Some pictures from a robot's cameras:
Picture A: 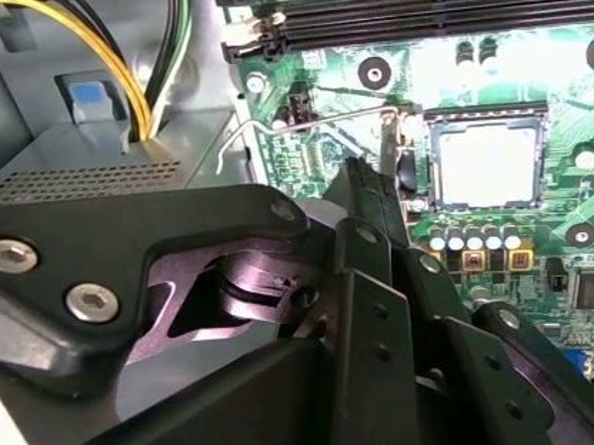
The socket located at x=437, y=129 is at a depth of 201 millimetres.
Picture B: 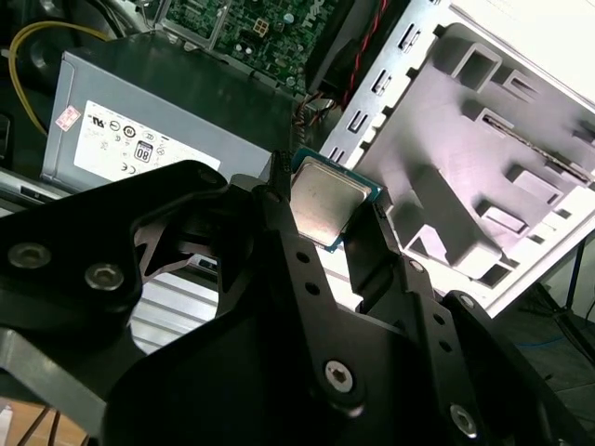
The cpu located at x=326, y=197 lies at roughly 146 millimetres from the camera.
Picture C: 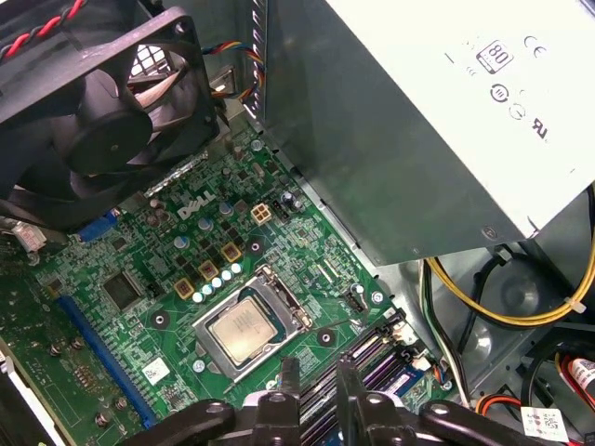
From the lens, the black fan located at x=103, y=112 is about 133 millimetres away.
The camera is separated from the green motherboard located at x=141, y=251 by 236 millimetres.
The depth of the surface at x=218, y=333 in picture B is 70 millimetres.
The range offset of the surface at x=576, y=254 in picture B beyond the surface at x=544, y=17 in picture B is 954 millimetres.
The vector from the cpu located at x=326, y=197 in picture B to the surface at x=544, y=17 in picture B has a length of 297 millimetres.
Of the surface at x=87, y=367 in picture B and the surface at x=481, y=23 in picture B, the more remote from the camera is the surface at x=481, y=23 in picture B.
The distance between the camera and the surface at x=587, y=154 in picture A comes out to 195 millimetres.
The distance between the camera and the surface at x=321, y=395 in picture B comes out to 59 millimetres.
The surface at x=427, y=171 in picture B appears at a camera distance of 379 millimetres.
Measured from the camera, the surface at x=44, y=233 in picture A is 80 millimetres away.
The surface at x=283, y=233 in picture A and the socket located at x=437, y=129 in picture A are 111 millimetres apart.
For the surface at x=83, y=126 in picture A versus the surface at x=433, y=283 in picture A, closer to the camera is the surface at x=433, y=283 in picture A.
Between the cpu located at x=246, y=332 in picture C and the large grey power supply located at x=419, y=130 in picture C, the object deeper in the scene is the cpu.
